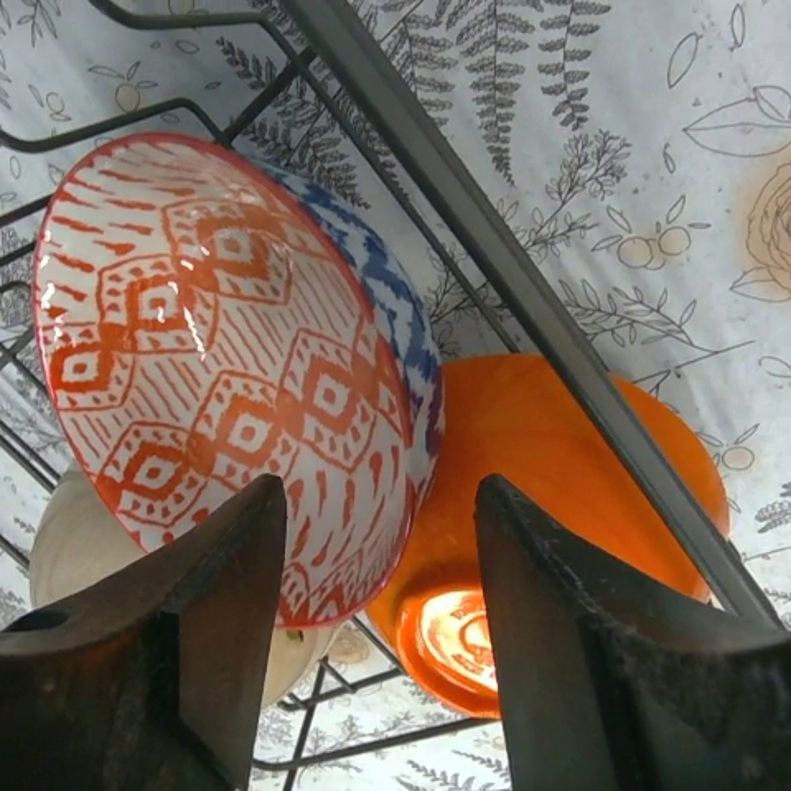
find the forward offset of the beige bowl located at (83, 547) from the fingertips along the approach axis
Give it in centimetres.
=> The gripper's remaining advance to be level with the beige bowl located at (83, 547) is 2.2 centimeters.
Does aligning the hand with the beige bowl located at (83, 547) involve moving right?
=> Nope.
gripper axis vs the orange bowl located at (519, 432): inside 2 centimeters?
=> Nope.
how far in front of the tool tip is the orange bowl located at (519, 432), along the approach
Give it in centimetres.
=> Depth-wise, along the approach, the orange bowl located at (519, 432) lies in front of the fingers by 2.8 centimeters.
